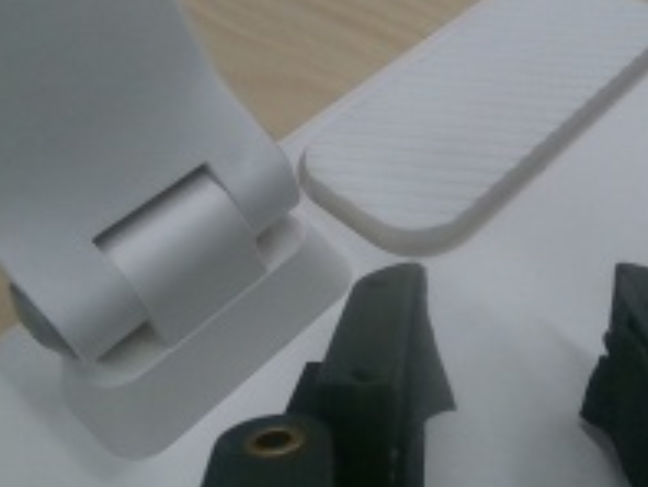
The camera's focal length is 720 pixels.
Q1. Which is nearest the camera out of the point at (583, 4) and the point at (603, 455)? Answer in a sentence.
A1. The closer one is the point at (603, 455).

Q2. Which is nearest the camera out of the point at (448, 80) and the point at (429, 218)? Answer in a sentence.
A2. The closer one is the point at (429, 218).

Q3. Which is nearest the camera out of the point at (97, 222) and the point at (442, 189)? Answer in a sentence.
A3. The closer one is the point at (97, 222).

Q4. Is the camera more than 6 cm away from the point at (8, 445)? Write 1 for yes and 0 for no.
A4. 1

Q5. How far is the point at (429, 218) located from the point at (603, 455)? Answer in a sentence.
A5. I'd say 5.0 cm.

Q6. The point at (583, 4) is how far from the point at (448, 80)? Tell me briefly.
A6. Close to 4.1 cm.

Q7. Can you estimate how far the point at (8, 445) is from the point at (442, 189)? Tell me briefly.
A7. Around 8.1 cm.

